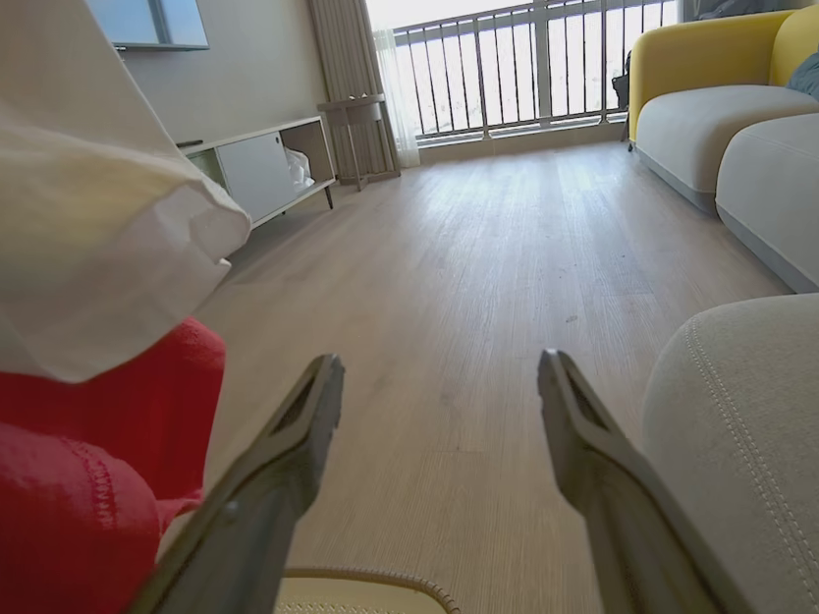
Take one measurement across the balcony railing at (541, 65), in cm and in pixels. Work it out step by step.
Actual span: about 78.2 cm
Edges: (532, 3), (550, 124)
Apparent span = sqrt((550 - 532)^2 + (124 - 3)^2) = 122 px
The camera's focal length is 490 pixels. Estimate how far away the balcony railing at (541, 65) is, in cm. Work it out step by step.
Distance = focal length * actual span / apparent span = 490 * 78.2 / 122 = 314.1 cm
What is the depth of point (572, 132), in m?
3.326
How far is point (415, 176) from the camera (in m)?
3.150
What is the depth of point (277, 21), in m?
2.781
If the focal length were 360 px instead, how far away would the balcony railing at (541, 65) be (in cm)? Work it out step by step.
Distance = focal length * actual span / apparent span = 360 * 78.2 / 122 = 230.8 cm
